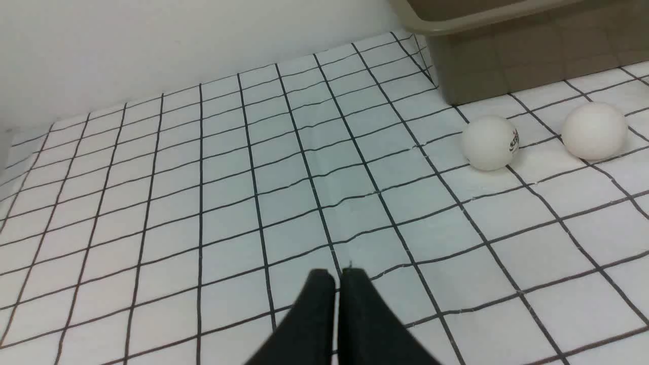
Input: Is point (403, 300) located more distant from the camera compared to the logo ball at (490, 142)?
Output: Nope
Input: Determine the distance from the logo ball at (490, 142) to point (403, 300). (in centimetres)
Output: Roughly 13.2 centimetres in a straight line.
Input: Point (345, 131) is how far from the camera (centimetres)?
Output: Point (345, 131) sits about 41.3 centimetres away.
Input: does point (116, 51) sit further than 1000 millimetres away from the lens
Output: Nope
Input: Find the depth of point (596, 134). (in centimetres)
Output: It's 31.1 centimetres away.
